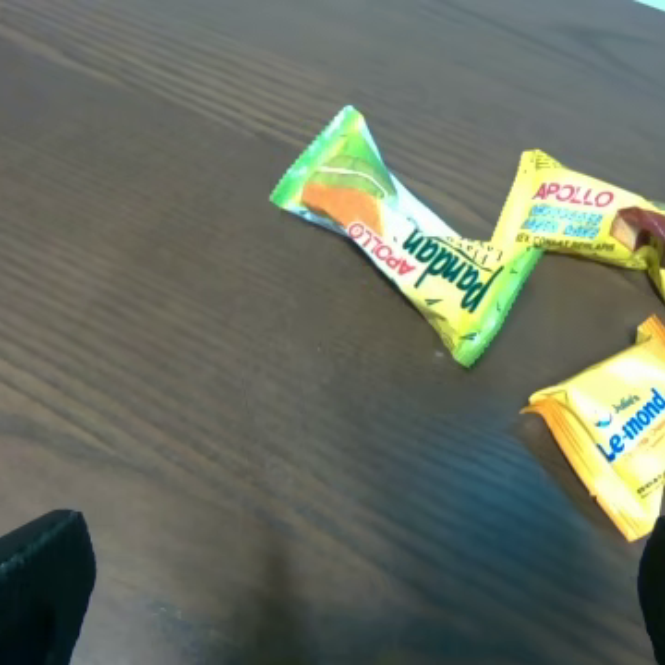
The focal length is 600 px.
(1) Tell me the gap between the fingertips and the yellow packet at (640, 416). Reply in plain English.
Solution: About 16.0 cm from the yellow packet at (640, 416).
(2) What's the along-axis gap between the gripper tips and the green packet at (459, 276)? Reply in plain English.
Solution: Looks like 15.5 cm.
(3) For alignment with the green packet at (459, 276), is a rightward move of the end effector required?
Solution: Yes
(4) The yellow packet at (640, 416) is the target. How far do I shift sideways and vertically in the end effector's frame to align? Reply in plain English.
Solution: Shift 10.1 cm right and 5.1 cm down.
